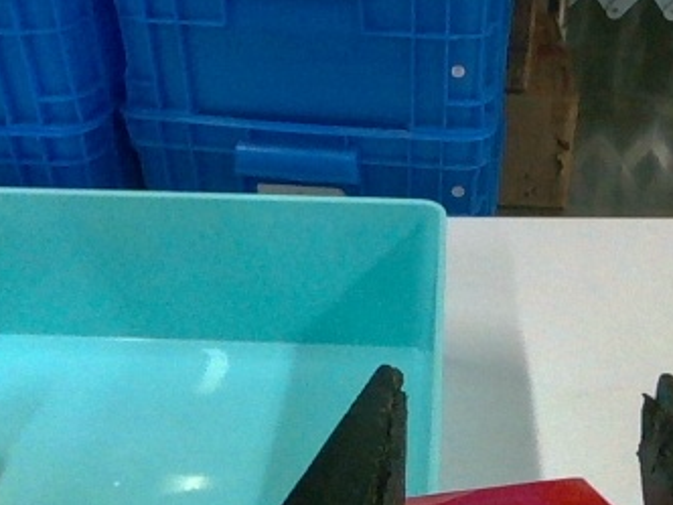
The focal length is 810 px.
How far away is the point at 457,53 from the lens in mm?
617

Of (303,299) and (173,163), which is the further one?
(173,163)

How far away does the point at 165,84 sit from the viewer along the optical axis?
2.233 feet

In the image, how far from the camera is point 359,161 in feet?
2.198

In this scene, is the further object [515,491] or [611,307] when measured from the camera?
[611,307]

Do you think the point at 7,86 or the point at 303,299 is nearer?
the point at 303,299

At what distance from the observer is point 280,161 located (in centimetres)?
67.6

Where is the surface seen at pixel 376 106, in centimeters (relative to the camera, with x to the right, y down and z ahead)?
(3.2, -11.7, 65.1)

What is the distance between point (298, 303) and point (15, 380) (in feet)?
0.538

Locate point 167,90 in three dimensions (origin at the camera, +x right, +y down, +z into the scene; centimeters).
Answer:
(-13.6, -13.3, 68.2)

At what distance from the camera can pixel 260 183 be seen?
0.706 meters

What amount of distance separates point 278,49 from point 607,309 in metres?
0.320

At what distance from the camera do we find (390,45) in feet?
2.042

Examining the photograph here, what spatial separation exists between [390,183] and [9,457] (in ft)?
1.169

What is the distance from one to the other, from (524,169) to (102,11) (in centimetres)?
61.8

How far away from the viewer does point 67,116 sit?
0.673m

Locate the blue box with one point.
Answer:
(388, 211)

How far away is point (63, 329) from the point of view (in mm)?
518
